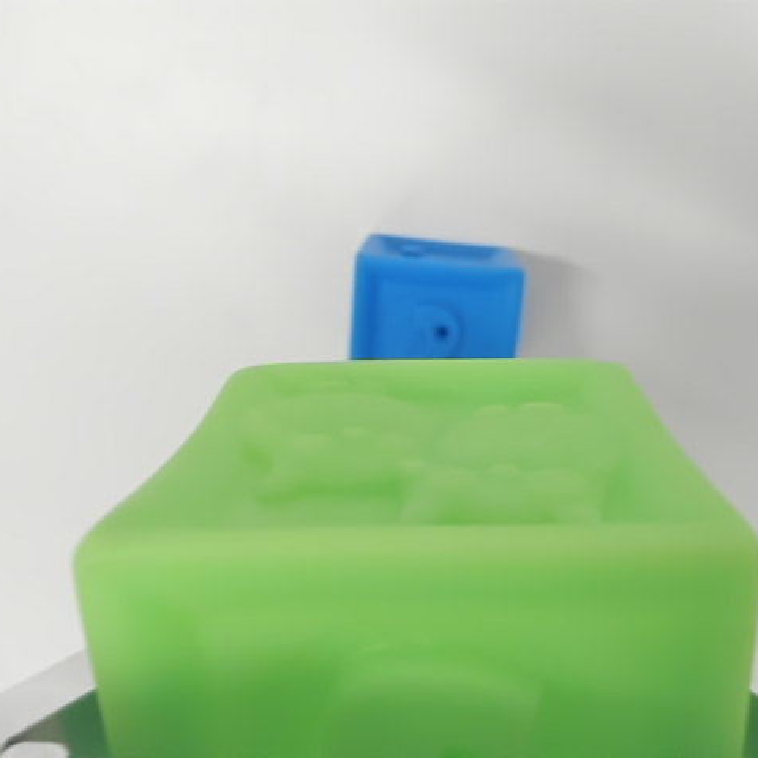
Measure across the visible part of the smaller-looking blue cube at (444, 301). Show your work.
Real span ≈ 5.4 cm
Edges: (352, 296), (521, 306)
Apparent span = √((521 − 352)² + (306 − 296)²) = 169 px
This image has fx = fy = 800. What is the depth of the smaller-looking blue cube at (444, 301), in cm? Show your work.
Distance from the camera = focal length × real span / apparent span = 800 × 5.4 / 169 = 25.6 cm
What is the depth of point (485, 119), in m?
0.290
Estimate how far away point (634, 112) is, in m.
0.289
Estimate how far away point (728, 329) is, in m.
0.309
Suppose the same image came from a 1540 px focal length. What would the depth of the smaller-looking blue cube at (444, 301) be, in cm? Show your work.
Distance from the camera = focal length × real span / apparent span = 1540 × 5.4 / 169 = 49.2 cm
